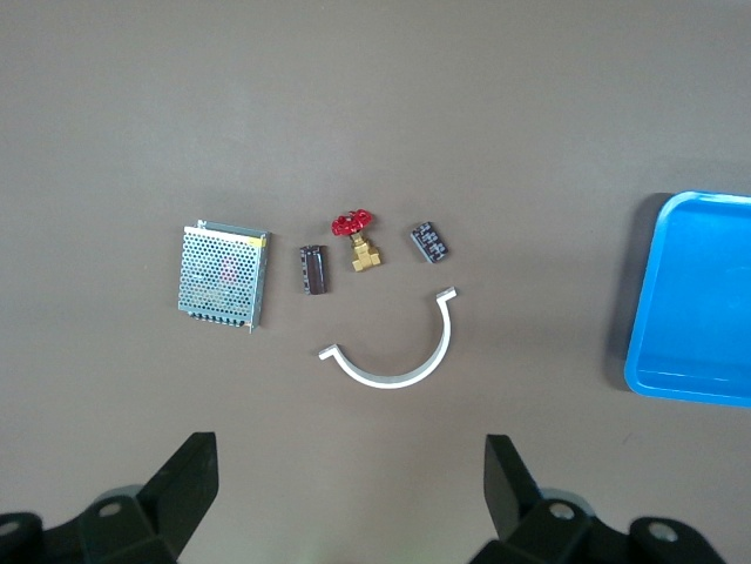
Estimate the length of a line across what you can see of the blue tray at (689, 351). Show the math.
True span ≈ 26.5 cm
Edge pixels: (688, 192), (688, 400)
Span in the image = 400 − 192 = 208 px
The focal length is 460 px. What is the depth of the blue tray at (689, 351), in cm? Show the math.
Depth = focal length × true span ÷ span in the image = 460 × 26.5 ÷ 208 = 58.6 cm
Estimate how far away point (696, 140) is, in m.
0.556
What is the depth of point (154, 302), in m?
0.627
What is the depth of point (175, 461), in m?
0.129
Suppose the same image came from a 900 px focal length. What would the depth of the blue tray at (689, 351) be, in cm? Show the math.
Depth = focal length × true span ÷ span in the image = 900 × 26.5 ÷ 208 = 114.7 cm
